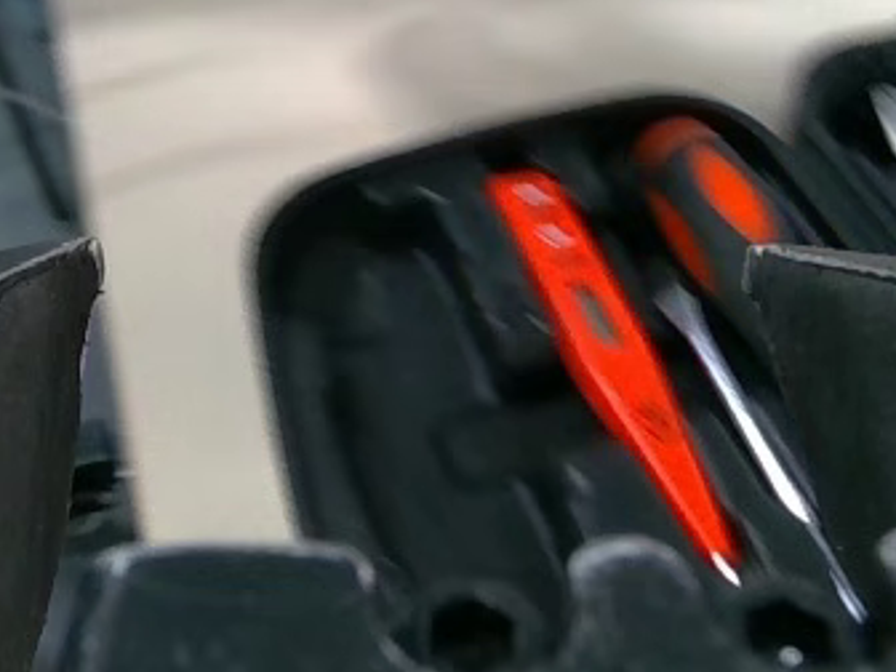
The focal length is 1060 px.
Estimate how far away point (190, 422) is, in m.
0.249
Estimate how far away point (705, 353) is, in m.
0.239
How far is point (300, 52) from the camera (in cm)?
33.2
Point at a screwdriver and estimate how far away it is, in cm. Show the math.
Position in the image: (614, 366)
Edges: (585, 396), (657, 357)
Size in pixels = √((657 − 585)² + (396 − 357)²) = 82 px
Actual size ≈ 1.9 cm
Depth = focal length × actual size / size in pixels = 1060 × 1.9 / 82 = 24.6 cm
